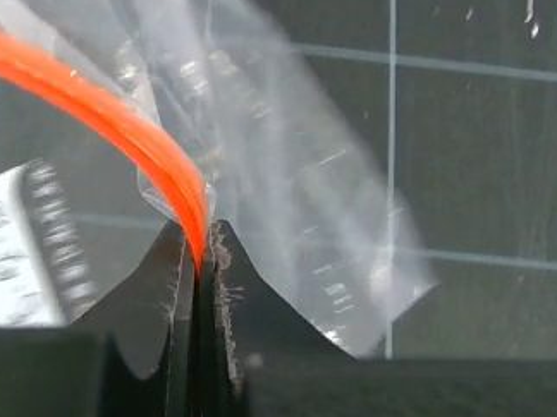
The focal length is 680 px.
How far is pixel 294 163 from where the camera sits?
34.0 centimetres

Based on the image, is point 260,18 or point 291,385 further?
point 260,18

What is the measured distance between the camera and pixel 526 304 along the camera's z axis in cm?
35.2

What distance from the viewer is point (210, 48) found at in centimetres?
34.2

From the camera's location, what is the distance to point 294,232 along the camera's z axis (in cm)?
33.4

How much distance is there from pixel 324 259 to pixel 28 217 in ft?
0.48

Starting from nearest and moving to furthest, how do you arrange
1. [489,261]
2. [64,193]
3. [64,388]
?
[64,388], [64,193], [489,261]

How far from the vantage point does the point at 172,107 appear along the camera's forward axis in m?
0.33

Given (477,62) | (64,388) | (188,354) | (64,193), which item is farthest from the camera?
(477,62)

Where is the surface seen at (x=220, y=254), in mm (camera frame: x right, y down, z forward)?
(-10, 8, 119)

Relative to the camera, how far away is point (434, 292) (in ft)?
1.14

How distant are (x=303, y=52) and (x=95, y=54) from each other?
113mm

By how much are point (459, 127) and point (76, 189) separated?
0.675ft

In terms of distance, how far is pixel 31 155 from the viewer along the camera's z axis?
12.90 inches

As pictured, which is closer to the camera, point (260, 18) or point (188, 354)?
point (188, 354)

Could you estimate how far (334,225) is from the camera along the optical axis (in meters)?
0.34

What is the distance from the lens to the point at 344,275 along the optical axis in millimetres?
338

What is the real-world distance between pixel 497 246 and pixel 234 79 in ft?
0.52

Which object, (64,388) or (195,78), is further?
(195,78)

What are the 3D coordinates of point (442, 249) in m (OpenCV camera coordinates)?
(0.082, 0.020, 0.353)

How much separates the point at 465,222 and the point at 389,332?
7.1 centimetres

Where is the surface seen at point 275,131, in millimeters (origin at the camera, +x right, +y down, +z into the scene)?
(-2, -39, 339)

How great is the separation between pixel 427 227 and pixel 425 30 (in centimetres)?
11.5
